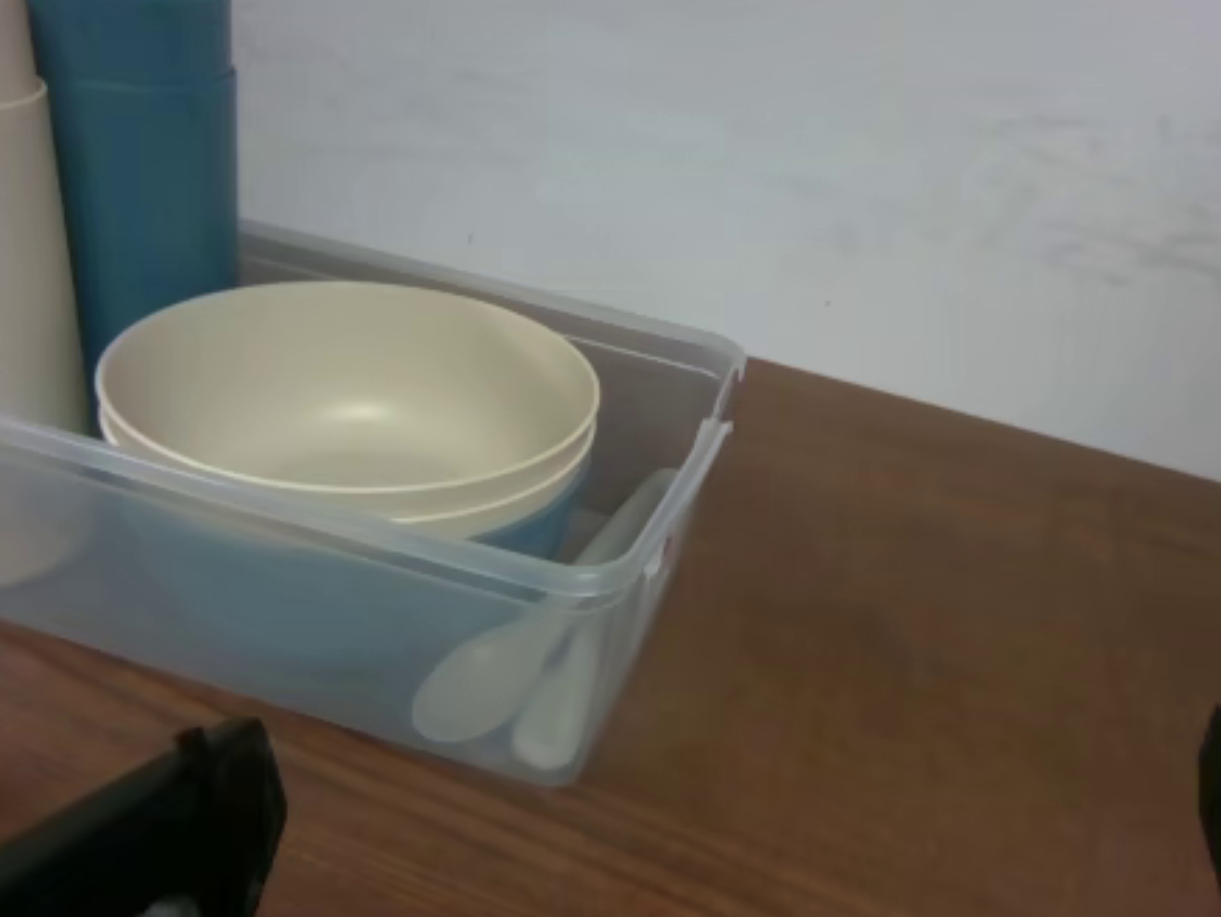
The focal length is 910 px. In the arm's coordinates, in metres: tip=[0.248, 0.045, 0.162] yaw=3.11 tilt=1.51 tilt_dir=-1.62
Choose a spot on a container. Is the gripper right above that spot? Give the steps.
Container: pixel (188, 530)
Spot straight below the gripper: below the picture
Error right in the picture ~ -0.140 m
Error up in the picture ~ 0.151 m
Picture right, in the arm's axes = (cos(yaw), sin(yaw)) = (cos(3.11), sin(3.11)) = (-1.000, 0.032)
Picture up, in the arm's axes = (-sin(yaw), cos(yaw)) = (-0.032, -1.000)
Move = error right * picture right + error up * picture up = -0.140 * (-1.000, 0.032) + 0.151 * (-0.032, -1.000) = (0.135, -0.155) m
Target = tip + move = (0.248, 0.045) + (0.135, -0.155) = (0.383, -0.110) m
Length of the move = sqrt(0.135**2 + (-0.155)**2) = 0.206 m
Lined up (within 0.02 m)? 0.206 >= 0.02, so no
